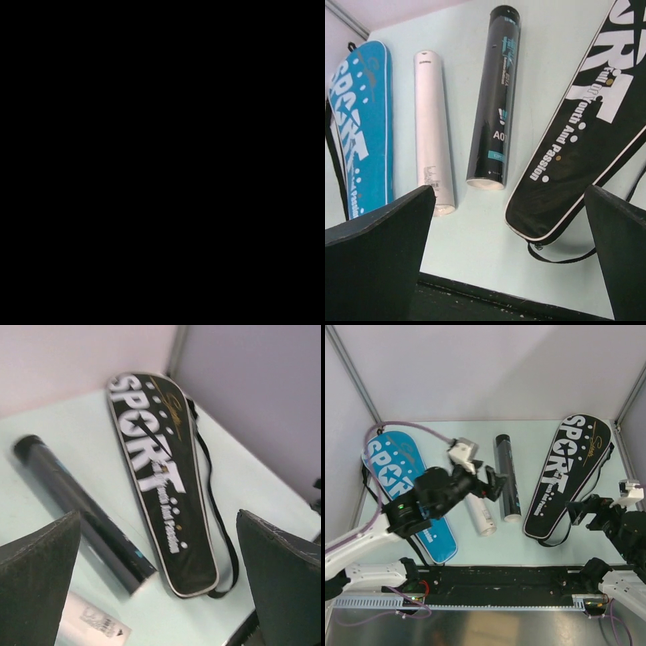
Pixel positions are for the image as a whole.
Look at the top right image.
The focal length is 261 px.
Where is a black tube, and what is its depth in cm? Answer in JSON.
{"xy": [494, 99], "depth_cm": 48.4}
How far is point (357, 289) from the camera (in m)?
0.08
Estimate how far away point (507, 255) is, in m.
0.42
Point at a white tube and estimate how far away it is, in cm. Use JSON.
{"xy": [432, 128], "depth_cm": 53.7}
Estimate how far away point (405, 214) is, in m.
0.11
